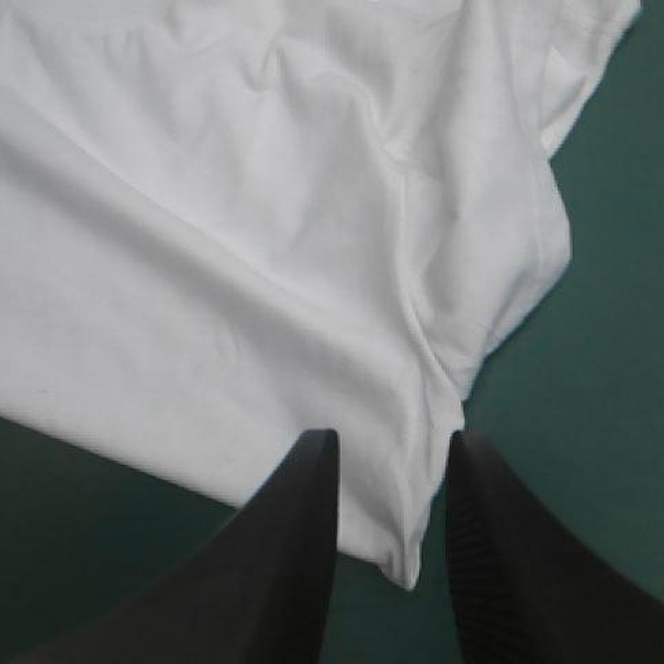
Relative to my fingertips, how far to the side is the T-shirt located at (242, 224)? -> Looks like 2.8 inches to the left.
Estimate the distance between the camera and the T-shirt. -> 13.1 inches.
